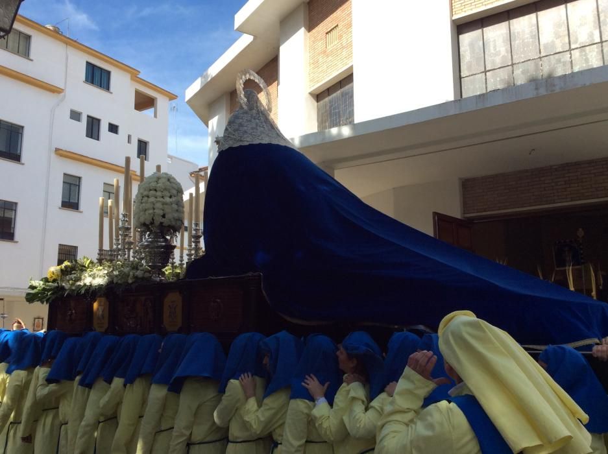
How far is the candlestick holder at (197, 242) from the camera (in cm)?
531.2
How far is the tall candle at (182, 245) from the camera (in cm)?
571.3
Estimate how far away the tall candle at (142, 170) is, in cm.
566.8
